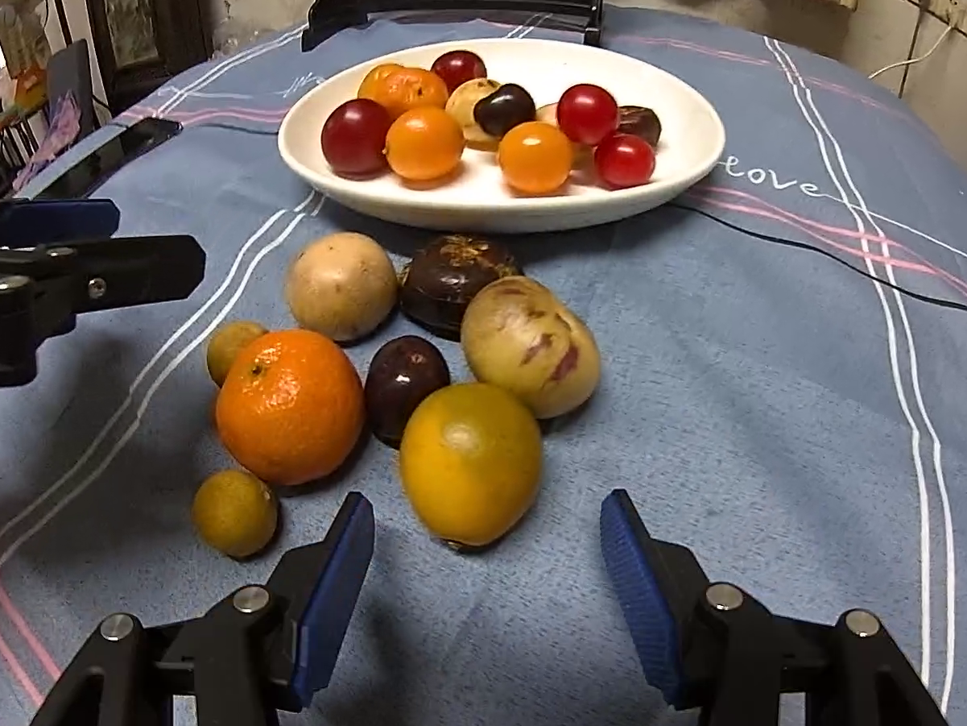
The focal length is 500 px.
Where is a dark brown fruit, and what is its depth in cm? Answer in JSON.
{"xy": [449, 270], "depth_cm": 17.0}
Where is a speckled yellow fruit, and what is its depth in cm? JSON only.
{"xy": [472, 445], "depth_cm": 11.7}
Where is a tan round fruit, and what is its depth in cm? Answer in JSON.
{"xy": [225, 342], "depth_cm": 15.5}
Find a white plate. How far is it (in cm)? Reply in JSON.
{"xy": [668, 99], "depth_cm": 27.5}
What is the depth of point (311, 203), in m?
0.244
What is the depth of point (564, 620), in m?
0.119
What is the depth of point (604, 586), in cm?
12.5
